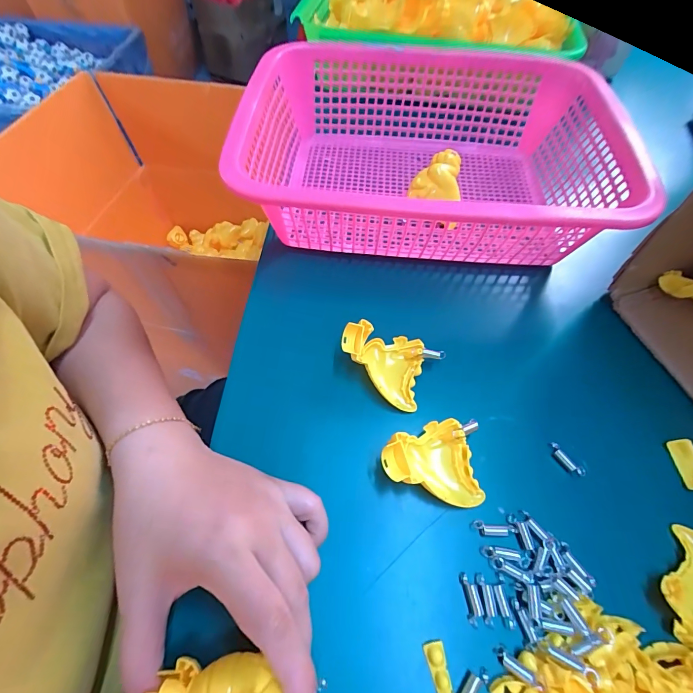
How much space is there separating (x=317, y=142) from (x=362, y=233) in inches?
8.37

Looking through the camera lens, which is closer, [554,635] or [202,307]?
[554,635]

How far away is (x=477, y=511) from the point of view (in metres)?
0.245

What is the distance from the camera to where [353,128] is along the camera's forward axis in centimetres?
45.0

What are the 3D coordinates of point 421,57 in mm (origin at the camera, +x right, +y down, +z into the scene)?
(84, -323, 398)

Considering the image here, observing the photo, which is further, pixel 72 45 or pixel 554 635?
pixel 72 45

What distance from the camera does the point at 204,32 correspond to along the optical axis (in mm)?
1623

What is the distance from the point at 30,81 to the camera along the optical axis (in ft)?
3.640

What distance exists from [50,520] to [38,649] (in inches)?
2.34

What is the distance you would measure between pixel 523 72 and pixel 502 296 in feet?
0.876

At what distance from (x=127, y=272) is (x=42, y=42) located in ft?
4.851

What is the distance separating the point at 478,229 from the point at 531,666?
29.4 centimetres

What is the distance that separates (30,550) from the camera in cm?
16.3

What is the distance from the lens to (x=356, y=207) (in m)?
0.261

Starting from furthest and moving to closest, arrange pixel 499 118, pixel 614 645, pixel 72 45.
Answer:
pixel 72 45 → pixel 499 118 → pixel 614 645

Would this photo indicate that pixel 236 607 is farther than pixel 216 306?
No

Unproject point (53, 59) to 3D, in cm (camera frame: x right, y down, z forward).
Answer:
(-100.8, -98.6, 122.5)

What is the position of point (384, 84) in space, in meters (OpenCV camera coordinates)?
(0.045, -0.311, 0.422)

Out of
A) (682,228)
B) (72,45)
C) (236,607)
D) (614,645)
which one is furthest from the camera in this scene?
(72,45)

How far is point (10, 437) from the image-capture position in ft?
0.534

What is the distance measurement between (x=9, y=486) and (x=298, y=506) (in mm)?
142

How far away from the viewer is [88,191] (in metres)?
0.858

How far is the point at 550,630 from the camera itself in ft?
0.674
